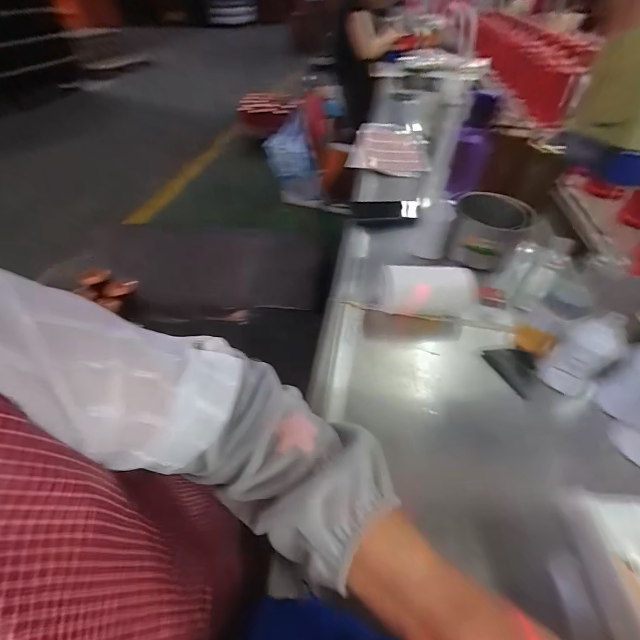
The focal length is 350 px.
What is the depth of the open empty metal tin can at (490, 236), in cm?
67.2
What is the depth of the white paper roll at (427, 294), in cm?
57.2
